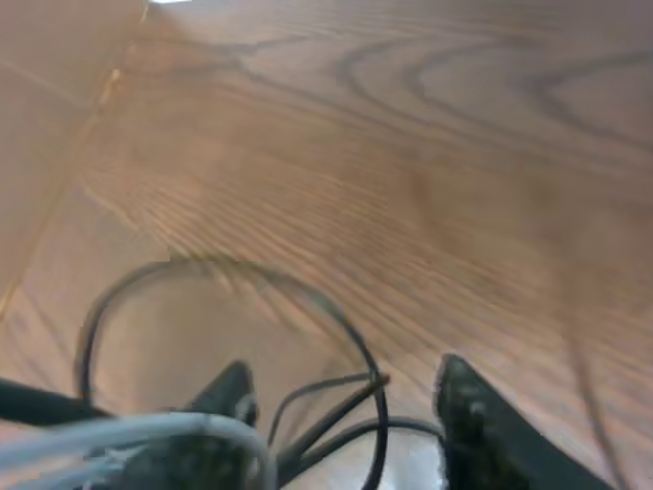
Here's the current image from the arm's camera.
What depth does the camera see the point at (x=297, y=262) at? Close to 40.5 centimetres.
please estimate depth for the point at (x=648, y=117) It's roughly 26.6 centimetres from the lens.
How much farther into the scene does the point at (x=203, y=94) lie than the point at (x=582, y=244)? by 32.0 centimetres
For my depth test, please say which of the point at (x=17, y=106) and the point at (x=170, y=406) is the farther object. The point at (x=17, y=106) lies farther out.
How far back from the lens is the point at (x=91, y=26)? Looks like 73.9 centimetres.
